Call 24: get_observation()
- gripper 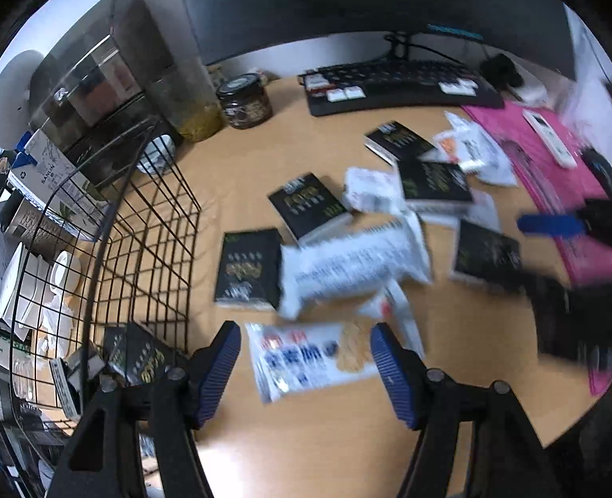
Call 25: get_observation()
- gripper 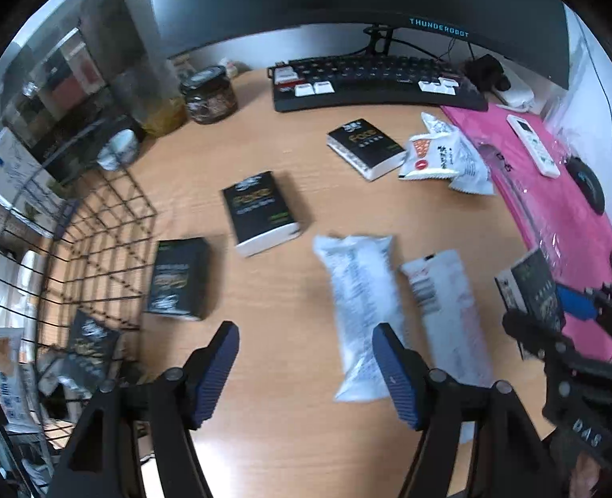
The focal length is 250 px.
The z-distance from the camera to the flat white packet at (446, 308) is 5.9 in.
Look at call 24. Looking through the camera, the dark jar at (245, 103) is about 10.6 in away.
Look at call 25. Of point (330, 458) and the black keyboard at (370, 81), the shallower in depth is point (330, 458).
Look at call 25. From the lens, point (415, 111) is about 10.1 in away.
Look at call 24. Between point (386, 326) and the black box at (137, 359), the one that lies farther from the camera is the black box at (137, 359).
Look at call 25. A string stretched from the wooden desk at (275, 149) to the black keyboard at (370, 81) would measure 6.2 in.
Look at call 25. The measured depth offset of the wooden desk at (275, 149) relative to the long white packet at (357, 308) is 3.8 in.
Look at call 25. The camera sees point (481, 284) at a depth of 6.4 in.
